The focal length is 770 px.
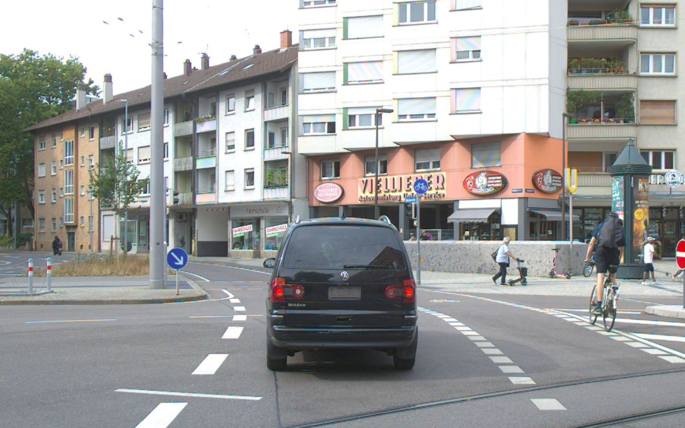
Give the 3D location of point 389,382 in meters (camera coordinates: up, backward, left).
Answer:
(-1.73, -8.23, -0.50)

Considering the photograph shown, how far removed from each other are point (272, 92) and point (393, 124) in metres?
14.3

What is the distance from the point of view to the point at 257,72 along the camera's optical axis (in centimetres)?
5692

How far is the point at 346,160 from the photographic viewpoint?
52.1m

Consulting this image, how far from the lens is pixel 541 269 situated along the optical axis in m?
32.6

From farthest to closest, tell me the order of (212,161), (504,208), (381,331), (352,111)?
(212,161) > (352,111) > (504,208) > (381,331)

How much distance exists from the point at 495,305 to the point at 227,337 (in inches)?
344

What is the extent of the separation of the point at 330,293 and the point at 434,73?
39059mm

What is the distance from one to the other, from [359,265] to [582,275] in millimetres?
26243

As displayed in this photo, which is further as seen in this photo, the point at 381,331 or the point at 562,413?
the point at 381,331

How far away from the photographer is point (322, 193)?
53.6 m

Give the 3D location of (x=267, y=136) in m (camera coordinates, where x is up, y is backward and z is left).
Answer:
(5.40, -56.81, 5.50)

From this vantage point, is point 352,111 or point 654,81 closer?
point 654,81

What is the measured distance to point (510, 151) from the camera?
42.3 metres

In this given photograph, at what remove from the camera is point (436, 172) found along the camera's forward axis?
4614cm

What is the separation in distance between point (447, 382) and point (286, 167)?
161 feet

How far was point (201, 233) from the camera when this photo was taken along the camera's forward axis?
63.2m

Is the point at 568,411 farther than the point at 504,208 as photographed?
No

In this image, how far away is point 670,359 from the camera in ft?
31.9

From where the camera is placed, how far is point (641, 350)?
10553 millimetres

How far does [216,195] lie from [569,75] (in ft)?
95.9

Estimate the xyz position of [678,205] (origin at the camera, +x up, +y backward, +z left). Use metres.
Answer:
(0.52, -45.07, -20.11)

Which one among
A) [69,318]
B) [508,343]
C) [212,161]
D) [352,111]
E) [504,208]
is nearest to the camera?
[508,343]
